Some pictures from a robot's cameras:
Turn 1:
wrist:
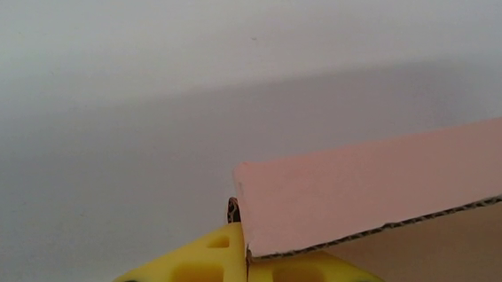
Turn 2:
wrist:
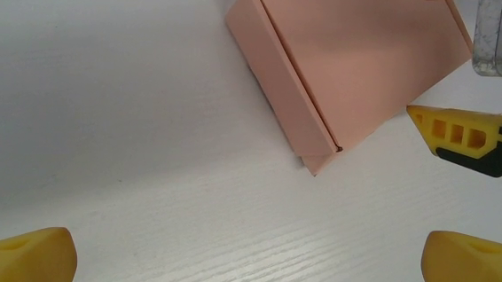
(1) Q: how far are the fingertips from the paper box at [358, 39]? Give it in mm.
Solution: 145
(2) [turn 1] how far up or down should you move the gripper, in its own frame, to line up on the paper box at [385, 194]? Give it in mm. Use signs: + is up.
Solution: 22
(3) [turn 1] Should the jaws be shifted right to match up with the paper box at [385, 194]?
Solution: yes
